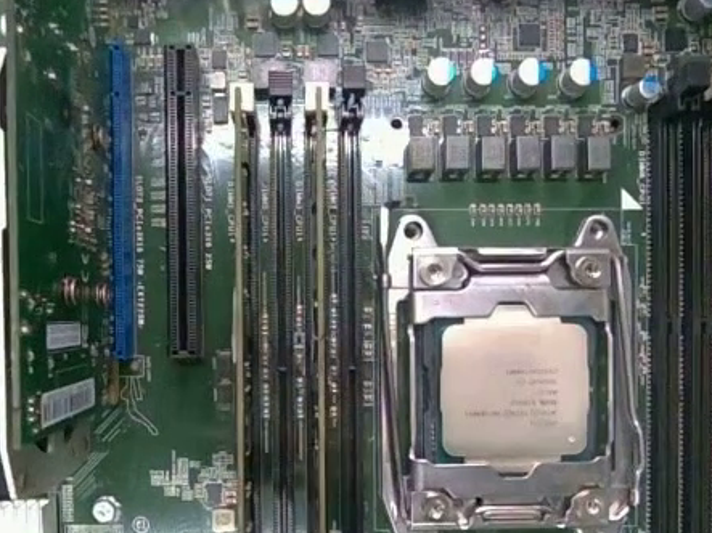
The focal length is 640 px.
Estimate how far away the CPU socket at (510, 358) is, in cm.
18.9
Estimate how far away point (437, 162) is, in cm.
18.9
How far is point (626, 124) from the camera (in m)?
0.19
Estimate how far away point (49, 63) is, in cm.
13.4
